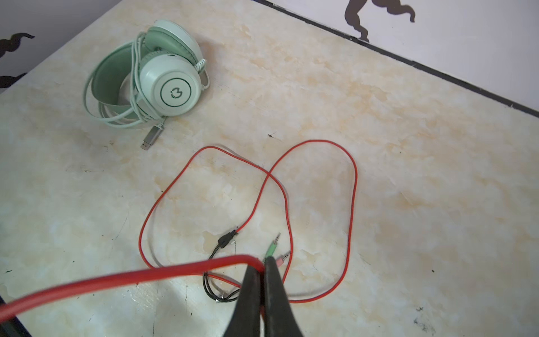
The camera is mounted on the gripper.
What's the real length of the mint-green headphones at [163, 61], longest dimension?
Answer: ~24.7 cm
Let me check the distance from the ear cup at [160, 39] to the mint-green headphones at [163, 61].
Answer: ~5.5 cm
